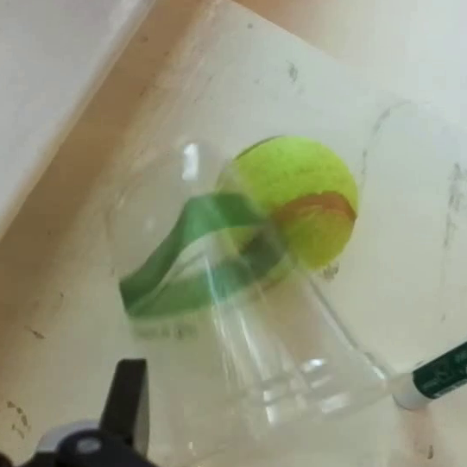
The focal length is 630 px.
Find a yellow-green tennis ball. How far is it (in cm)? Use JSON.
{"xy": [295, 176], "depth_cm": 25.6}
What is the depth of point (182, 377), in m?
0.267
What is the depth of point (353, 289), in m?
0.318
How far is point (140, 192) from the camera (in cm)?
29.5
